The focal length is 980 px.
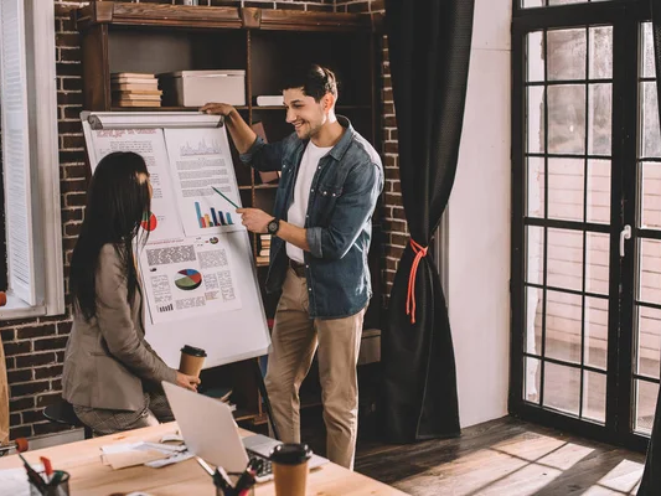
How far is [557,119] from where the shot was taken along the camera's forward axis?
500cm

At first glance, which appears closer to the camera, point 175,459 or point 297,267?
point 175,459

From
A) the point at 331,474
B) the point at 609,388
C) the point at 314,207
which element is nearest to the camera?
the point at 331,474

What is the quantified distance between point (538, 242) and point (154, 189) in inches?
85.8

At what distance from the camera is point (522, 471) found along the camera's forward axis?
4538 millimetres

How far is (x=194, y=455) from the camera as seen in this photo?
2367 millimetres

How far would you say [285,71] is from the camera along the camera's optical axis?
5.36 meters

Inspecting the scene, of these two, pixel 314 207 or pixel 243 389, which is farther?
pixel 243 389

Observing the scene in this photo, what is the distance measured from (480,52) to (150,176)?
6.41 feet

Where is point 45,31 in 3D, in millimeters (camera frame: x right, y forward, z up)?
(-1291, 4441, 979)

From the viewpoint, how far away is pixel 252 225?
3.97 metres

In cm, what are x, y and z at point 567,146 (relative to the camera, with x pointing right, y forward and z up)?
(120, 497, 51)

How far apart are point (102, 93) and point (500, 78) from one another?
6.79ft

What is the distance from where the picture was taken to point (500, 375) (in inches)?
212

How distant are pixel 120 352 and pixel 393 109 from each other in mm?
2509

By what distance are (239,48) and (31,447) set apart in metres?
2.17

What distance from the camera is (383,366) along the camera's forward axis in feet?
16.7

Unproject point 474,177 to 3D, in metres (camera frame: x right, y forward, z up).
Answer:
(0.75, 5.12, 0.37)

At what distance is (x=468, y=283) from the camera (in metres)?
5.18

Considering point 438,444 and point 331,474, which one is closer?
point 331,474

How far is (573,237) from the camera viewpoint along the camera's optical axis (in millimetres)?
4985

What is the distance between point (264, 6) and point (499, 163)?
1.50 metres

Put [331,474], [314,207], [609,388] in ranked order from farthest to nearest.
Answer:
1. [609,388]
2. [314,207]
3. [331,474]
